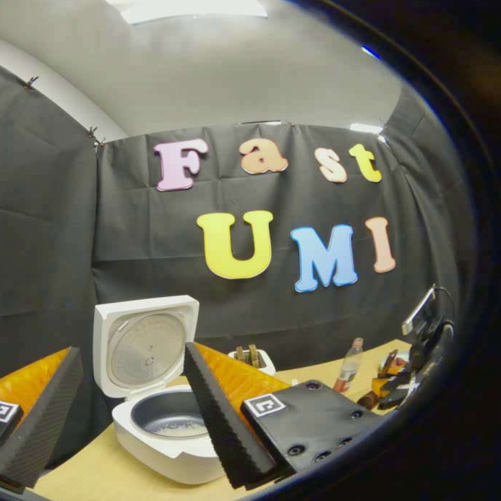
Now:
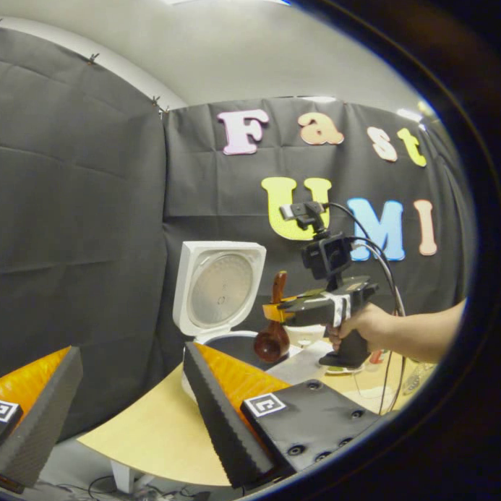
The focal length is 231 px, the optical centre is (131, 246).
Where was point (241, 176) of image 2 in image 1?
[175, 214]
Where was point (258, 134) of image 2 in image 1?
[195, 167]
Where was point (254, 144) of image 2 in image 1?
[190, 178]
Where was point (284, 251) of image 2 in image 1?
[223, 291]
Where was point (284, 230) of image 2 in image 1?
[222, 270]
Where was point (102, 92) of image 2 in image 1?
[32, 123]
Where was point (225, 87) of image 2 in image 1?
[168, 115]
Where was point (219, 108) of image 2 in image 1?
[156, 139]
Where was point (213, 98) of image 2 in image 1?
[153, 128]
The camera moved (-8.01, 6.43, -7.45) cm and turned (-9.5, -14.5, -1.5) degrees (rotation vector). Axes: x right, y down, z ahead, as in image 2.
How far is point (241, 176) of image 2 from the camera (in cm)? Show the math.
Same point in image 1: (175, 214)
Lens distortion: too large to triangulate
Estimated depth ~ 103.5 cm
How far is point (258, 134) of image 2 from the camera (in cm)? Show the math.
Same point in image 1: (195, 167)
Lens distortion: too large to triangulate
Estimated depth ~ 98.0 cm
